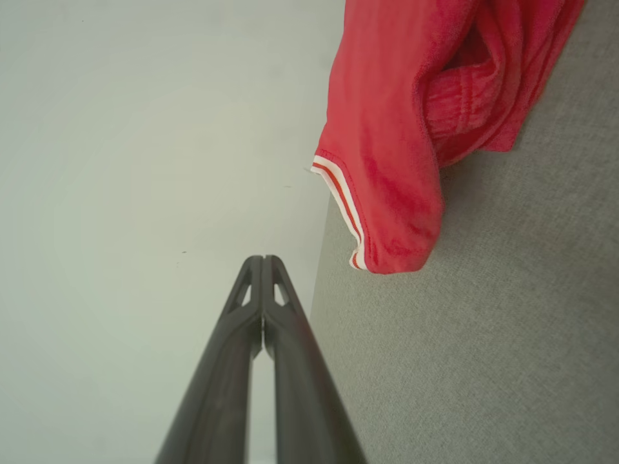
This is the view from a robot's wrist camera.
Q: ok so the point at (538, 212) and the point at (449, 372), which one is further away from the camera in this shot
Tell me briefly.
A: The point at (449, 372) is deeper.
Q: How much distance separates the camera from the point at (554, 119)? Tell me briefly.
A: The camera is 138 mm from the point at (554, 119).
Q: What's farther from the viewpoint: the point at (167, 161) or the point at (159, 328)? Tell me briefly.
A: The point at (159, 328) is deeper.
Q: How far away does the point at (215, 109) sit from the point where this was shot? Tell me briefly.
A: Estimated at 497 mm.
